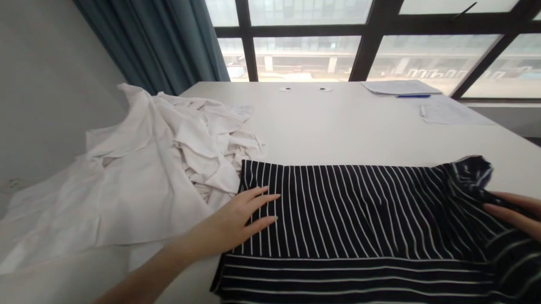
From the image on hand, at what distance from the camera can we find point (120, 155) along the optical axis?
445 mm

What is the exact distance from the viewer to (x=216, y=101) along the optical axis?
0.58m

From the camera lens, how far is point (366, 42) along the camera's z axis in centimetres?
108.1

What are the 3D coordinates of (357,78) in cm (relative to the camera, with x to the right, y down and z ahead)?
(64.4, -73.0, 126.4)

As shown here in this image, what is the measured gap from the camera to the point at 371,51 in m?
1.11

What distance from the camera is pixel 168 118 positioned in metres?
0.46

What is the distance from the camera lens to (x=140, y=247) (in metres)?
0.31

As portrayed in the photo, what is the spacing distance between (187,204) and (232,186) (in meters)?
0.09

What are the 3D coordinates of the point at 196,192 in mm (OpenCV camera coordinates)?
(-135, 98, 347)

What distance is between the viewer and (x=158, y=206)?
345 millimetres

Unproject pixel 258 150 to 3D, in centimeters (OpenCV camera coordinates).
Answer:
(-3.1, -0.7, 47.1)

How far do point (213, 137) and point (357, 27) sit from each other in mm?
1342

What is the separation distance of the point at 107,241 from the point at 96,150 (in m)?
0.27

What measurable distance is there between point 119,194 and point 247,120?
0.42m

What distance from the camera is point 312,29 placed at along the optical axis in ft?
3.58

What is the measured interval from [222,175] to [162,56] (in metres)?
1.25

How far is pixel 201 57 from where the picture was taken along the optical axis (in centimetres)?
109.8
